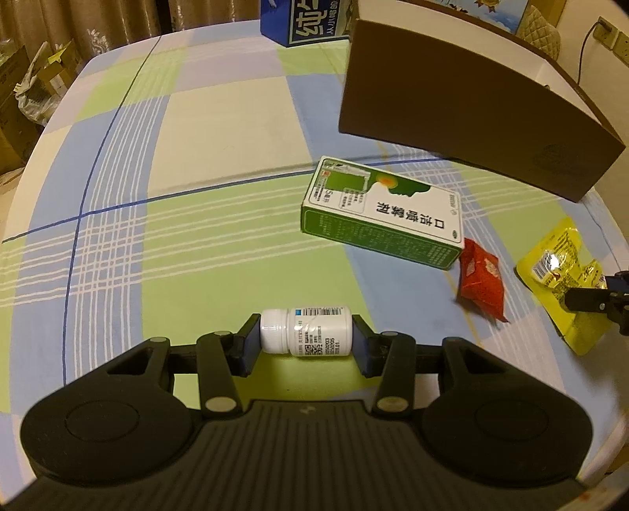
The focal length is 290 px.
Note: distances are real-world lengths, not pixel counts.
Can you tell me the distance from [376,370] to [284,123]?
249mm

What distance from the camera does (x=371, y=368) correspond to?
10.2cm

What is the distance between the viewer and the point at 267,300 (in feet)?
0.607

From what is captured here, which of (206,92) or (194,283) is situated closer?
(194,283)

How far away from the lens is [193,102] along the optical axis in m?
0.290

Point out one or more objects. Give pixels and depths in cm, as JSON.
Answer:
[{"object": "brown box", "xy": [471, 102], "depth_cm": 20.7}, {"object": "blue milk carton", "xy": [302, 19], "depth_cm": 34.4}, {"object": "small white pill bottle", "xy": [310, 332], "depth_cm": 13.8}, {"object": "red snack packet", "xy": [481, 281], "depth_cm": 17.2}]

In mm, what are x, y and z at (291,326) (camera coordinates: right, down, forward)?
(-8, 37, 140)

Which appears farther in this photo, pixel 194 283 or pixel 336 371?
pixel 194 283

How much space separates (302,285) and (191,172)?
0.140 m

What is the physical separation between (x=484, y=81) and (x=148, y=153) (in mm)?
314

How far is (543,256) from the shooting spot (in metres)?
0.189

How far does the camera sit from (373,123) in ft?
0.838

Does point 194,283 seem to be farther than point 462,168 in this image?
No

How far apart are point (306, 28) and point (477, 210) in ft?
1.203

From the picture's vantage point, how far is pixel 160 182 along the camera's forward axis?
0.228 metres

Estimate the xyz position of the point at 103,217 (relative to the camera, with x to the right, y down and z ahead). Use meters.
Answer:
(-0.175, -0.028, 0.208)

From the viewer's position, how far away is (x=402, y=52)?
0.605 ft

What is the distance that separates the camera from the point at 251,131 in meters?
0.265
